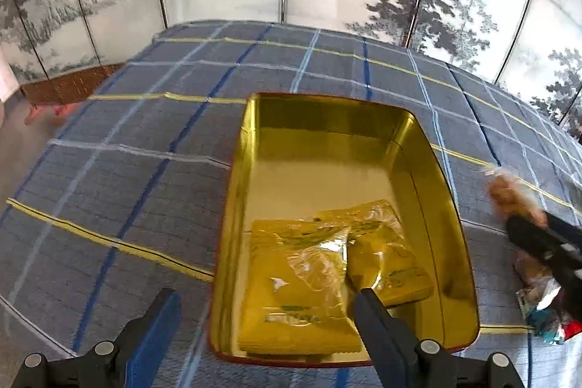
Question: To pick up the yellow snack packet at pixel 294,305, how wide is it across in centimeters? Roughly is fine.
Answer: Approximately 6 centimeters.

Question: From this vantage point, how far off is the yellow snack packet at pixel 294,305 in centimeters? Roughly is fine.
Answer: Approximately 15 centimeters.

